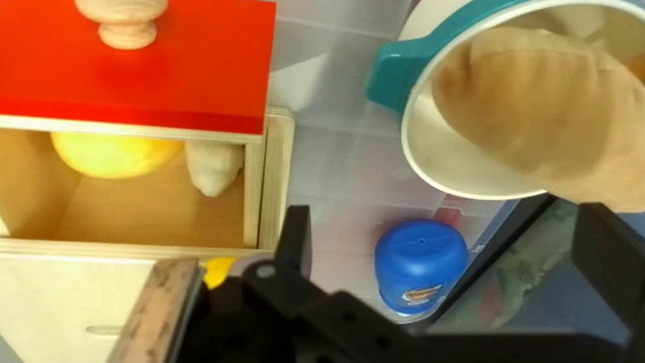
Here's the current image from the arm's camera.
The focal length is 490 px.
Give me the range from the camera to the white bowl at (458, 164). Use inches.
10.2 in

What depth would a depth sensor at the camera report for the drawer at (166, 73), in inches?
7.3 in

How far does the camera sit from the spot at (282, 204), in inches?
10.9 in

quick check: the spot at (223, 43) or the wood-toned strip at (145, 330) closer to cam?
the wood-toned strip at (145, 330)

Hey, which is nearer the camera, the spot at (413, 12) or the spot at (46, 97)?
the spot at (46, 97)

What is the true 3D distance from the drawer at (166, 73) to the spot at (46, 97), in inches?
1.6 in

